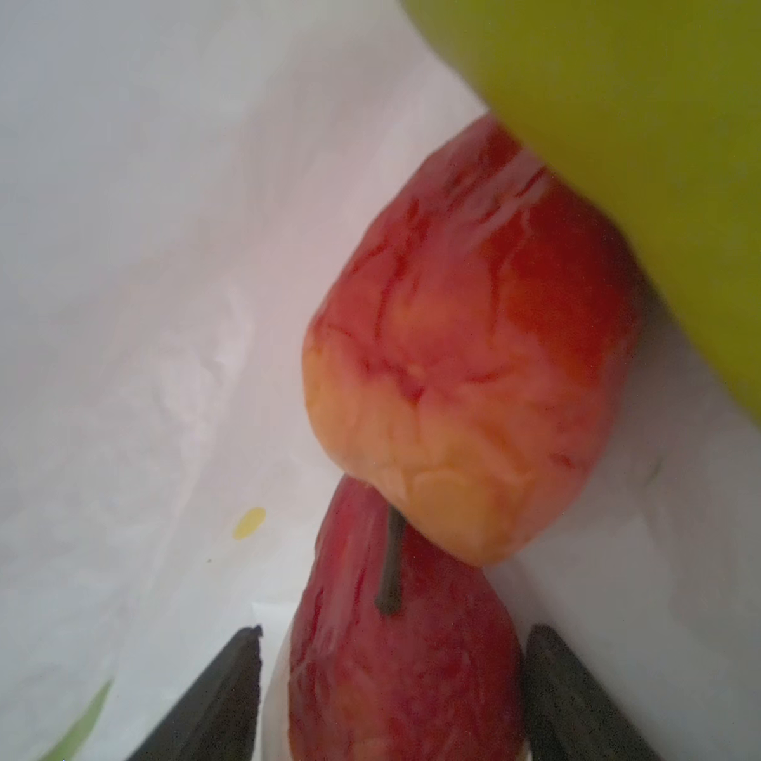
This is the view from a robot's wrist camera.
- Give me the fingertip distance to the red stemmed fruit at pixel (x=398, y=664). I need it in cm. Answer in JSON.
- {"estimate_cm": 2.9}
